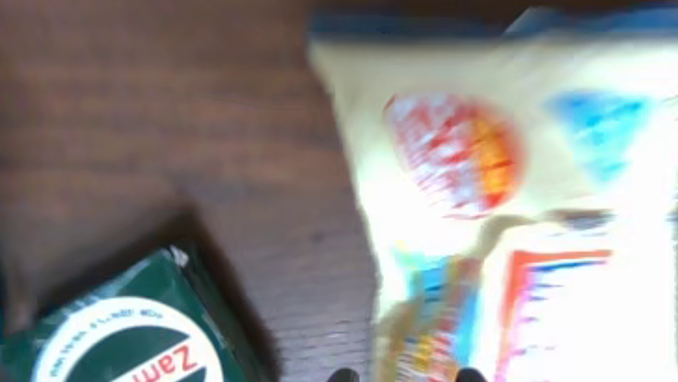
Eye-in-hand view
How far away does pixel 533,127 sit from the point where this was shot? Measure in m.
0.170 m from the camera.

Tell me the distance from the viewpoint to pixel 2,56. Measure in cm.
21.2 cm.

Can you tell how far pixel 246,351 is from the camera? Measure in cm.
Around 20.3 cm.

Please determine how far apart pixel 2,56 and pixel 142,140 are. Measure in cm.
About 5.3 cm, straight-line.

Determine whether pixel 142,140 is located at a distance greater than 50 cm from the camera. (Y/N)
N.

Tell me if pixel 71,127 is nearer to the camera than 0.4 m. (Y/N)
Y.

